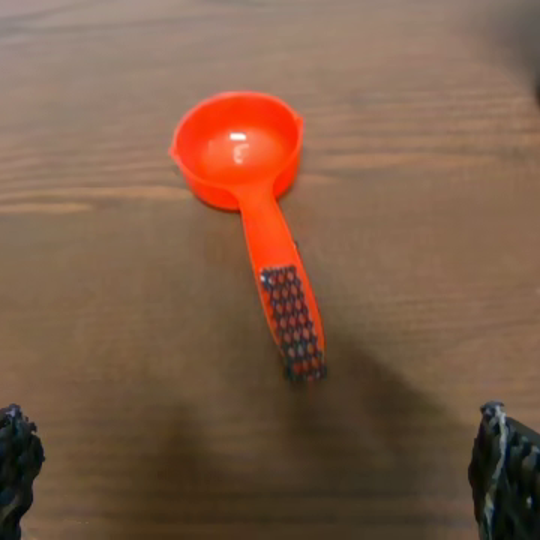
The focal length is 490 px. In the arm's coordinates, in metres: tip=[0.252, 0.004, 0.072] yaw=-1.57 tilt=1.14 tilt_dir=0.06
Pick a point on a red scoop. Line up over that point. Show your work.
Red scoop: at (252, 197)
Where the gripper would land: (284, 531)
Gap right in the image ≈ -0.010 m
Gap up in the image ≈ 0.134 m
Image right, in the arm's axes = (cos(yaw), sin(yaw)) = (cos(-1.57), sin(-1.57)) = (0.001, -1.000)
Image up, in the arm's axes = (-sin(yaw), cos(yaw)) = (1.000, 0.001)
Move = gap right * image right + gap up * image up = -0.010 * (0.001, -1.000) + 0.134 * (1.000, 0.001) = (0.134, 0.010) m
New position = tip + move = (0.252, 0.004) + (0.134, 0.010) = (0.386, 0.014) m
Distance to move = sqrt(0.134^2 + 0.010^2) = 0.134 m
Lined up before the move (within 0.02 m)? 0.134 >= 0.02, so no
